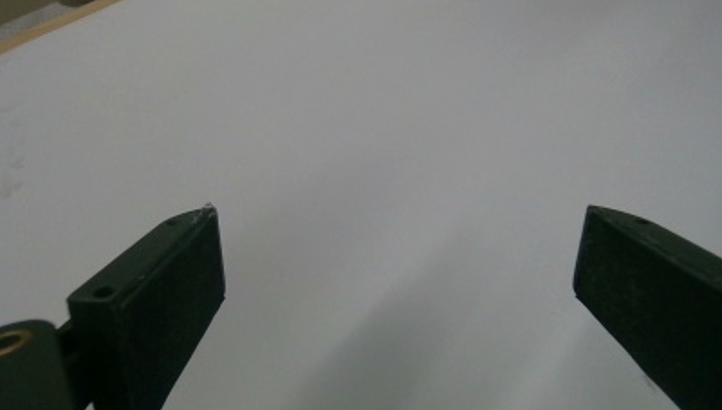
Question: How much distance separates the camera from the point at (338, 235)?
Answer: 17.8 centimetres

Question: How much distance separates the camera from the point at (666, 257)?
Answer: 6.4 centimetres

Question: How much distance separates the camera from the point at (69, 215)?
Answer: 20.3 centimetres

Question: How much distance separates the camera from the point at (412, 329)?
Answer: 14.9 centimetres

Question: How much distance separates the camera from the point at (322, 297)?
Answer: 16.1 centimetres

Question: How much distance separates the camera from the point at (374, 91)?
Answer: 23.7 centimetres

Question: In this picture, how far from the camera is the point at (103, 320)?
Answer: 6.1 centimetres

Question: Tell me how far it is between the point at (338, 235) and the point at (374, 91).
Answer: 10.3 centimetres

